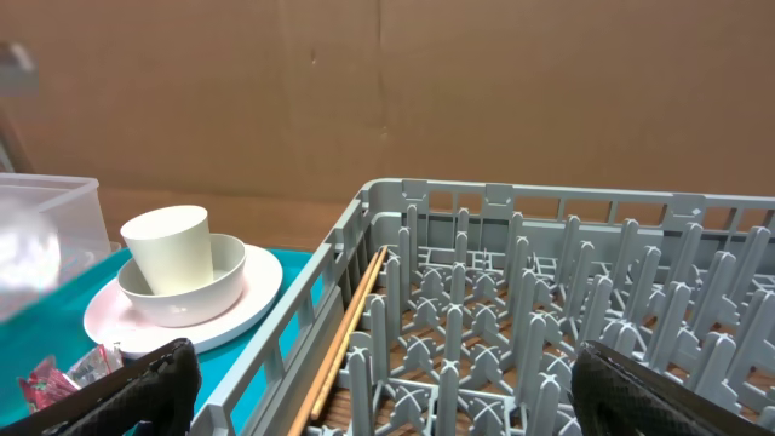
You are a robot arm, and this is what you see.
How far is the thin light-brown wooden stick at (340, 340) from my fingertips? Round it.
approx. 10 inches
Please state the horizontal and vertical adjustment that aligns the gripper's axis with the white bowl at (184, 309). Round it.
left by 7 inches; down by 6 inches
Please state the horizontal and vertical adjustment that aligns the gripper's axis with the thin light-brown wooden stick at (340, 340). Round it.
left by 1 inch, then down by 6 inches
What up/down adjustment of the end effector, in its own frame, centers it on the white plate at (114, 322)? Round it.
down by 7 inches
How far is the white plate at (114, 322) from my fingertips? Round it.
approx. 15 inches
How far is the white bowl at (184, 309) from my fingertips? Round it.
approx. 13 inches
